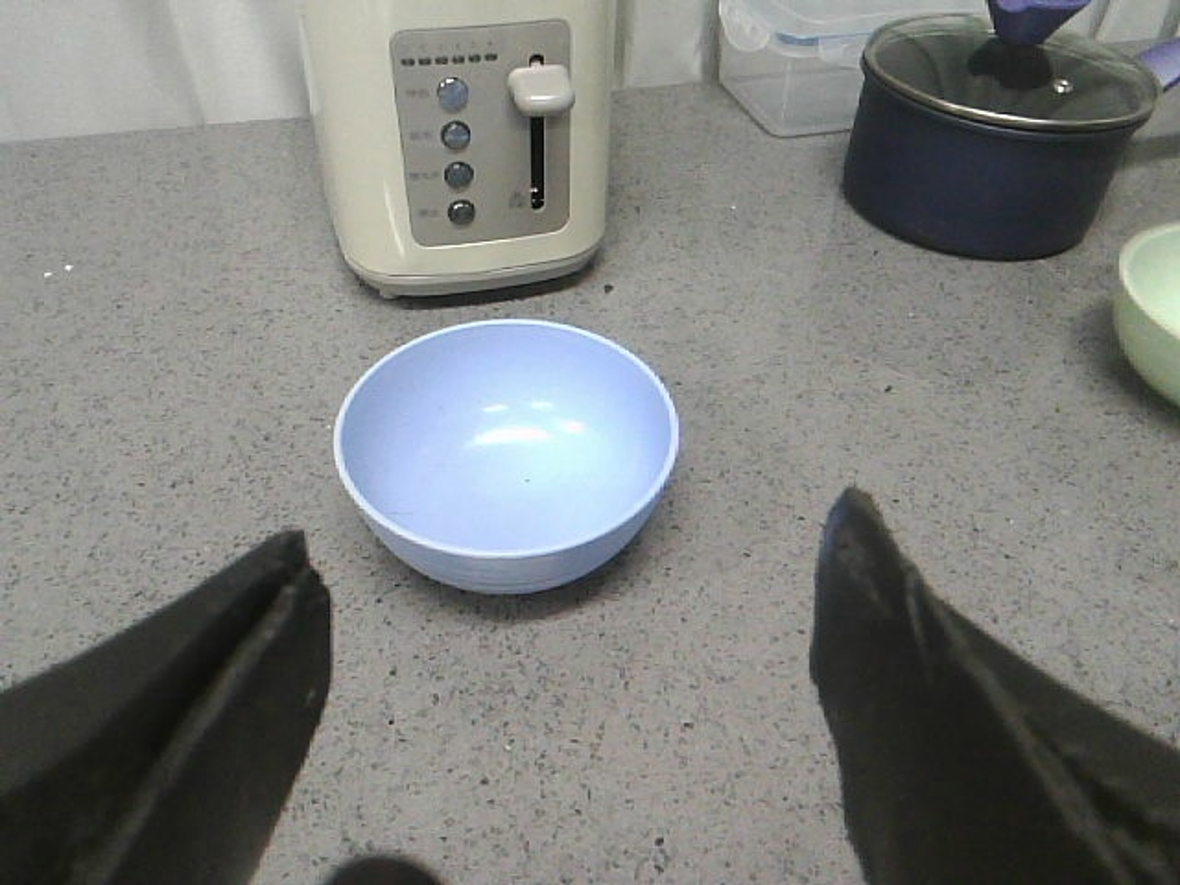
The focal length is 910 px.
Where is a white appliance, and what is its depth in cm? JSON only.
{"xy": [461, 111], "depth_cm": 42.5}
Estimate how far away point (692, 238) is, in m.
0.56
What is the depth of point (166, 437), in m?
0.42
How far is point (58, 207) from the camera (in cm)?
57.0
